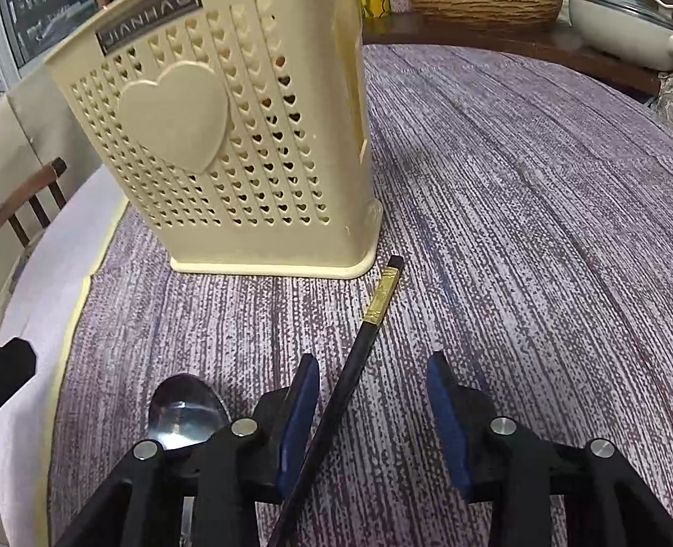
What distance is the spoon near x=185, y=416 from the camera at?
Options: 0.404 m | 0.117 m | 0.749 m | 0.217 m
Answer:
0.117 m
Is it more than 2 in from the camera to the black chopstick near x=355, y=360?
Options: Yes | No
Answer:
Yes
